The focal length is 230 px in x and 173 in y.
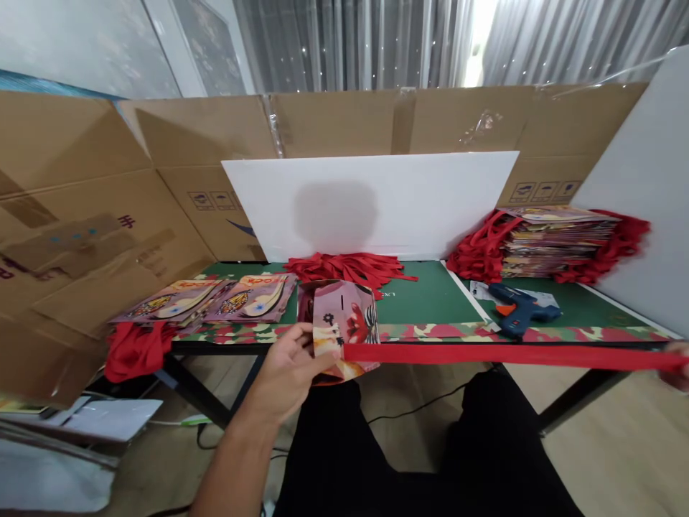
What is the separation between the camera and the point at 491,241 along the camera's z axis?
60.7 cm

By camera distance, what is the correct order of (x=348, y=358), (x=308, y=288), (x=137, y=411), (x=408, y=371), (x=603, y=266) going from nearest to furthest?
(x=348, y=358) < (x=308, y=288) < (x=603, y=266) < (x=137, y=411) < (x=408, y=371)

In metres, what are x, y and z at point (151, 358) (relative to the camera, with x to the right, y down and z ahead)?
(-0.397, 0.275, 0.504)

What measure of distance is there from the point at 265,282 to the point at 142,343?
306 mm

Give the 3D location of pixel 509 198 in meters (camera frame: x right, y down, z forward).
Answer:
(0.489, -0.234, 0.650)

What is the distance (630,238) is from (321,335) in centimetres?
79.0

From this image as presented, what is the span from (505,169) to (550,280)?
46.8 cm

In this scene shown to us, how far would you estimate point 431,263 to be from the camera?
32.36 inches

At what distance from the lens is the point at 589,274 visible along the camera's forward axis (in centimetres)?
59.3

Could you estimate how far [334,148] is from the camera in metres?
0.579

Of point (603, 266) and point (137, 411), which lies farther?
point (137, 411)

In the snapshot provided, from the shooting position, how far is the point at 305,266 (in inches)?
30.30

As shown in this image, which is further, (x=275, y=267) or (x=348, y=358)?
(x=275, y=267)

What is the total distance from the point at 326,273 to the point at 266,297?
194 mm

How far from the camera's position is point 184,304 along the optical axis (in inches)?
23.97

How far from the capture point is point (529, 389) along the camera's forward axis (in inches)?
37.29

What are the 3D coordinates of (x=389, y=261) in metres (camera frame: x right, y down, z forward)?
(0.155, 0.014, 0.785)

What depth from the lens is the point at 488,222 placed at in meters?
0.643

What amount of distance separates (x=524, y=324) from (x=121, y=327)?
0.872 meters

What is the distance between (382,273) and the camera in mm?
718

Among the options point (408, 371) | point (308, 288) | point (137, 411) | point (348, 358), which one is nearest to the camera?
point (348, 358)

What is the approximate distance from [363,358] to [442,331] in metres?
0.294

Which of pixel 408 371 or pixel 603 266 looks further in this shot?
pixel 408 371
